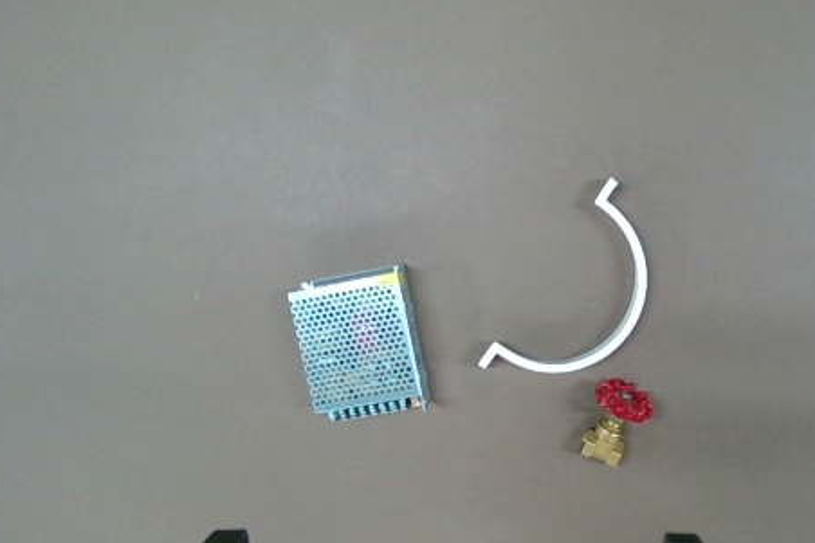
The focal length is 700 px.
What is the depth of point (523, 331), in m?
0.632
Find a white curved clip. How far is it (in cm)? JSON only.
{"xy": [592, 358], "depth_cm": 61.4}
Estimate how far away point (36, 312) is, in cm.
66.1
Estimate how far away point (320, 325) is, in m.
0.608
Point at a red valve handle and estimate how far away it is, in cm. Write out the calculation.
Location: (615, 394)
Endpoints: (597, 386), (651, 414)
Size in pixels = √((651 − 597)² + (414 − 386)²) = 61 px
True size ≈ 5.2 cm
Depth = focal length × true size / size in pixels = 700 × 5.2 / 61 = 59.7 cm
